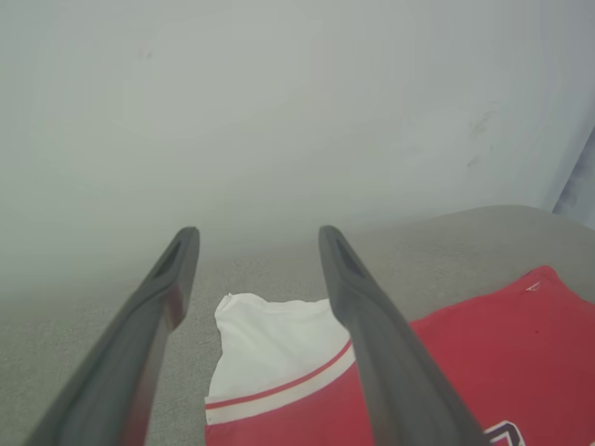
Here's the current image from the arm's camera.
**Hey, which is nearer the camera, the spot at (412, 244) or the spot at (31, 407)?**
the spot at (31, 407)

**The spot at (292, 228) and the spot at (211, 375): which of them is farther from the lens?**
the spot at (292, 228)

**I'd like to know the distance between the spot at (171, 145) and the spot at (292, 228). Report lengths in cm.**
approx. 29.6 cm

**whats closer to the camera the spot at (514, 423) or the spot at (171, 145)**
the spot at (514, 423)

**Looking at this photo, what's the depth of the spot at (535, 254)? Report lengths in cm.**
approx. 45.1 cm

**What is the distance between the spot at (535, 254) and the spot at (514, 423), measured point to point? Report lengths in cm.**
approx. 29.5 cm

